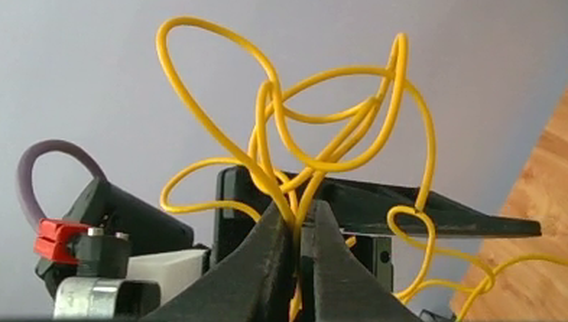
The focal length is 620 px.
Prompt: Based on this photo, what's the distance between the spot at pixel (197, 52) and the spot at pixel (489, 146) in centimeters? Roughly is fine.
Response: 41 cm

Prompt: What's the camera's distance to the spot at pixel (330, 311) in centimeters? Roughly is fine.
Response: 8 cm

Prompt: Distance of the spot at pixel (237, 88) from the lens in centimeters? Roughly is fine.
Response: 78 cm

